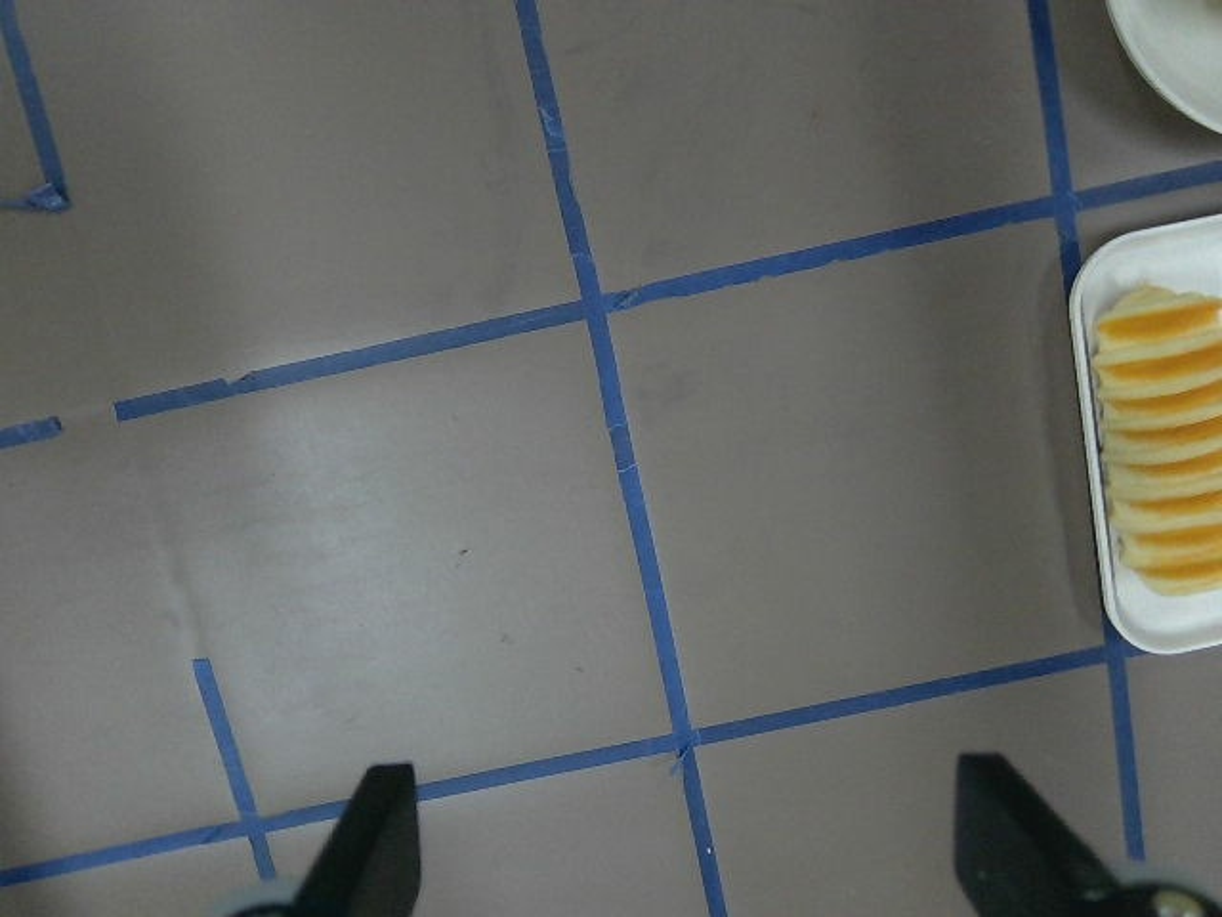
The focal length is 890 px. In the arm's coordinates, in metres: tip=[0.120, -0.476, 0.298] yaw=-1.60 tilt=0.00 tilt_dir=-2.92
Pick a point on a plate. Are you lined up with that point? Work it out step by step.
Plate: at (1177, 256)
Going straight down, the gripper lands at: (638, 501)
Offset right in the image: about 0.272 m
Offset up in the image: about 0.120 m
Image right, in the arm's axes = (cos(yaw), sin(yaw)) = (cos(-1.60), sin(-1.60)) = (-0.029, -1.000)
Image up, in the arm's axes = (-sin(yaw), cos(yaw)) = (1.000, -0.029)
Move = offset right * image right + offset up * image up = 0.272 * (-0.029, -1.000) + 0.120 * (1.000, -0.029) = (0.112, -0.275) m
New position = tip + move = (0.120, -0.476) + (0.112, -0.275) = (0.232, -0.751) m
Length of the move = sqrt(0.112^2 + (-0.275)^2) = 0.297 m
Lined up (within 0.02 m)? 0.297 >= 0.02, so no
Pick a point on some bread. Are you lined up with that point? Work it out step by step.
Bread: at (1159, 335)
Going straight down, the gripper lands at: (638, 501)
Offset right in the image: about 0.243 m
Offset up in the image: about 0.081 m
Image right, in the arm's axes = (cos(yaw), sin(yaw)) = (cos(-1.60), sin(-1.60)) = (-0.029, -1.000)
Image up, in the arm's axes = (-sin(yaw), cos(yaw)) = (1.000, -0.029)
Move = offset right * image right + offset up * image up = 0.243 * (-0.029, -1.000) + 0.081 * (1.000, -0.029) = (0.074, -0.245) m
New position = tip + move = (0.120, -0.476) + (0.074, -0.245) = (0.194, -0.721) m
Length of the move = sqrt(0.074^2 + (-0.245)^2) = 0.256 m
Lined up (within 0.02 m)? 0.256 >= 0.02, so no
